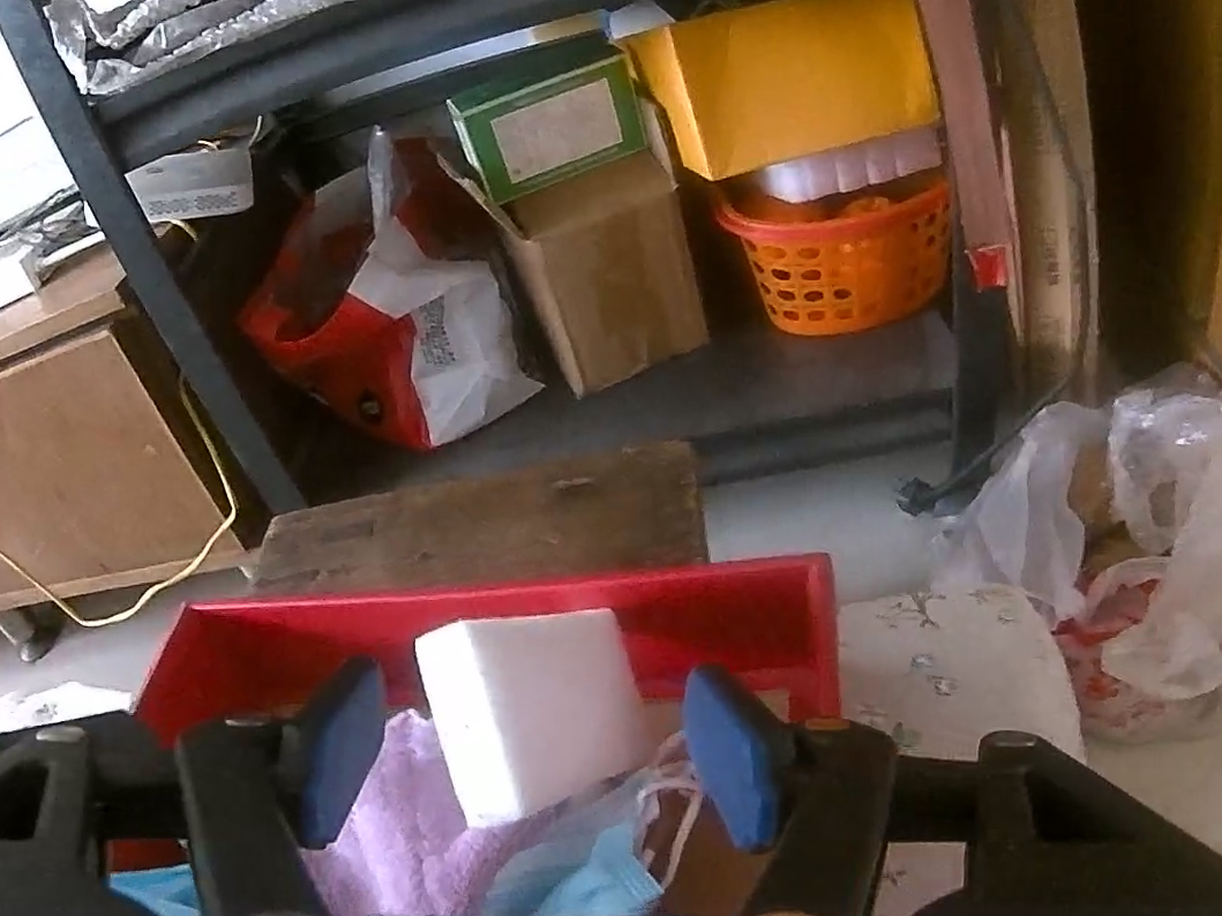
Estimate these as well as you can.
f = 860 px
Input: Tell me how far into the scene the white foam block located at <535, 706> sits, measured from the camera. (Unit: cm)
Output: Maybe 24.8 cm.
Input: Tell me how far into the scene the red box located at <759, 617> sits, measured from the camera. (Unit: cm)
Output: Maybe 31.0 cm.
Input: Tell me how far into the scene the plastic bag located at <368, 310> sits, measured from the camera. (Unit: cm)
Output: Maybe 62.0 cm.
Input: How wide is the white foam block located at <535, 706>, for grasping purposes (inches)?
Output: Just about 2.3 in.
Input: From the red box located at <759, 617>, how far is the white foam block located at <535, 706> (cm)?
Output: My estimate is 10.5 cm.
